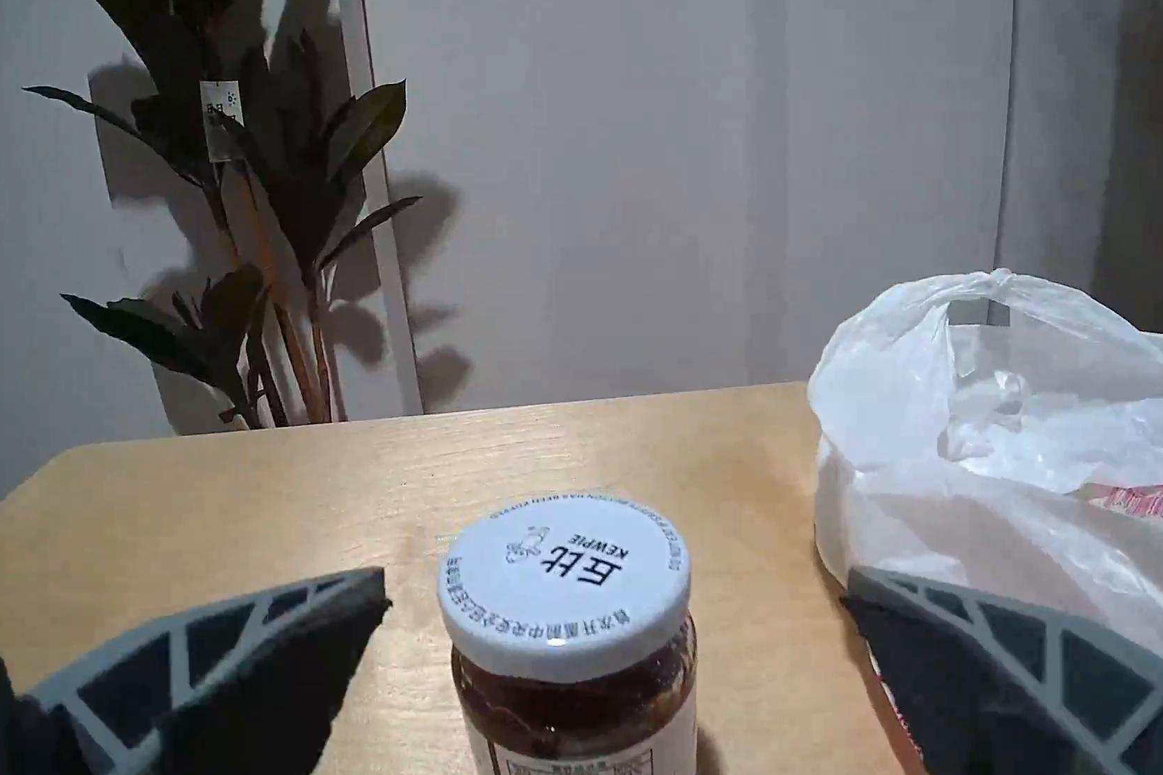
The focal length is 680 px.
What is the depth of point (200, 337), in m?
1.045
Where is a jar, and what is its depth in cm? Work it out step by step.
Pixel: (564, 591)
Edge pixels: (461, 703), (694, 683)
Size in pixels = sqrt((694 - 461)^2 + (703 - 683)^2) = 234 px
Physical size: about 5.2 cm
Depth = focal length * physical size / size in pixels = 680 * 5.2 / 234 = 15.1 cm
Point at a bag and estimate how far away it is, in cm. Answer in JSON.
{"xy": [1075, 461], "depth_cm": 31.0}
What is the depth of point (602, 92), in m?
1.414
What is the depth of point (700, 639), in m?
0.246
